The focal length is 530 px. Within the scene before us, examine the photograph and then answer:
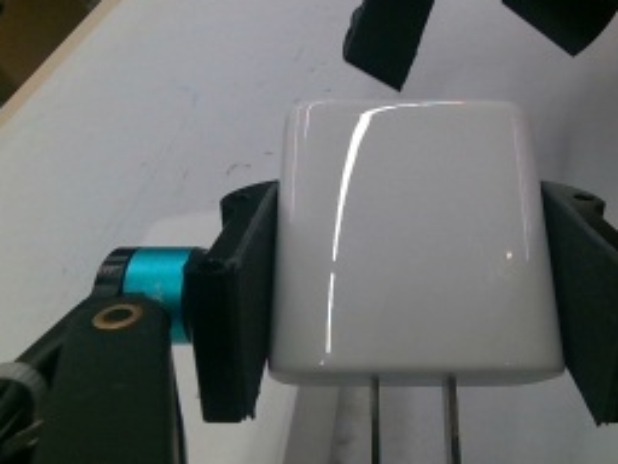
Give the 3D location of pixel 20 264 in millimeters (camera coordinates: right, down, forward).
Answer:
(-160, 18, 309)

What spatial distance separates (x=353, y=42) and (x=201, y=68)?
231mm

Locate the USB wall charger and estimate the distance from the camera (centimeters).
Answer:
[409, 245], 7.9 centimeters

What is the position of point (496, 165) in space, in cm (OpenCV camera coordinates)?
(3.0, -1.1, 8.2)

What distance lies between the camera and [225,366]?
2.82 inches

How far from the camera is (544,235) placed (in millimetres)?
79

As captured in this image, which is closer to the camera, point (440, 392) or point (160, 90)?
point (440, 392)

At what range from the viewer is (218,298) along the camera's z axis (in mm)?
67

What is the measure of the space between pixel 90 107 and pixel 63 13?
236.3cm

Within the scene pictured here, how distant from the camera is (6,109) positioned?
0.510 metres

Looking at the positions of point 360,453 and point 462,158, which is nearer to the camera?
point 462,158

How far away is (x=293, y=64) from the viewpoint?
32.9 cm

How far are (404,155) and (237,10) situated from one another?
14.71 inches

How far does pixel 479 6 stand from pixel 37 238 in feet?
0.945

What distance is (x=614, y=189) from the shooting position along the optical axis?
0.183 m

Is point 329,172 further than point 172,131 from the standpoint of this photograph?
No

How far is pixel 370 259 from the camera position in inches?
3.12

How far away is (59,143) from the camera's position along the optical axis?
386 millimetres
